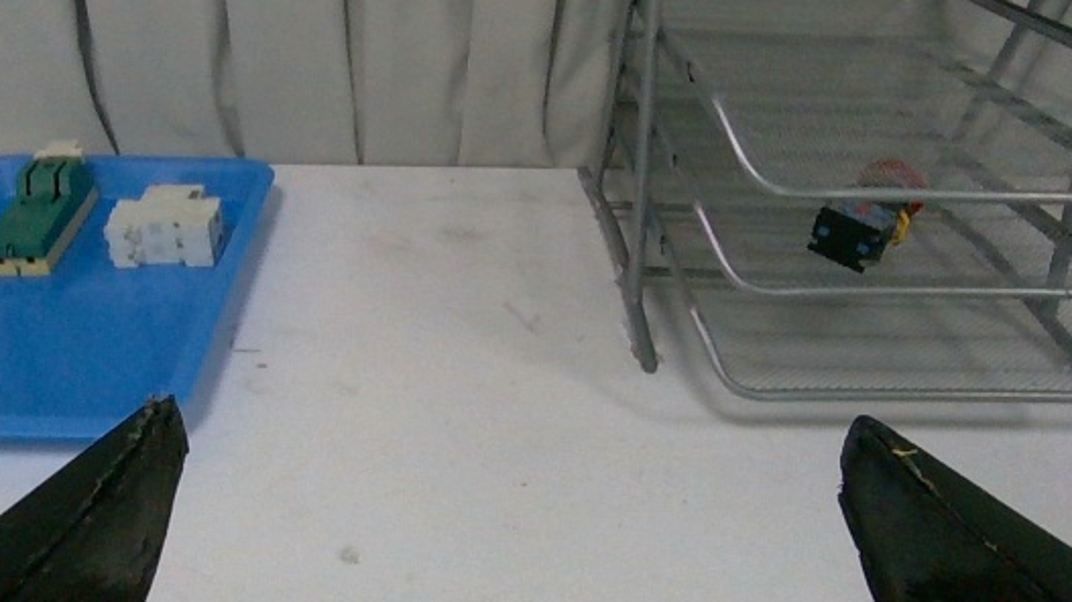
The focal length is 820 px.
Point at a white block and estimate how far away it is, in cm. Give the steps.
Location: (165, 228)
Opposite edges: (104, 225), (222, 225)
Apparent size = 222 - 104 = 118 px
Actual size ≈ 8.5 cm
Distance = focal length * actual size / apparent size = 820 * 8.5 / 118 = 59.1 cm
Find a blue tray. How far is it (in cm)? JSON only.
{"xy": [3, 318], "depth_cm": 54.7}
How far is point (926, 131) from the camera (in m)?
0.65
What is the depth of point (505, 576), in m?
0.39
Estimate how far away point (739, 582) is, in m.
0.39
